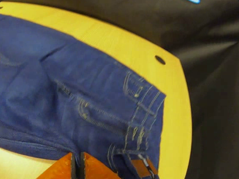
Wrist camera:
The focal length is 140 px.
The table at pixel [103, 38] lies at roughly 47 cm from the camera.
The distance between the lens and the spot at [133, 136] is 25 cm.
distance from the spot at [139, 52] to the table at pixel [103, 38] is roughly 15 cm
Seen from the camera, the spot at [139, 52] lies further off than the spot at [126, 169] by about 32 cm.
The direct distance between the spot at [51, 8] and the spot at [184, 107] works out to 73 cm.
The spot at [114, 157] has a depth from the camera of 21 cm.
The z-distance from the camera to the spot at [184, 107] is 43 cm.
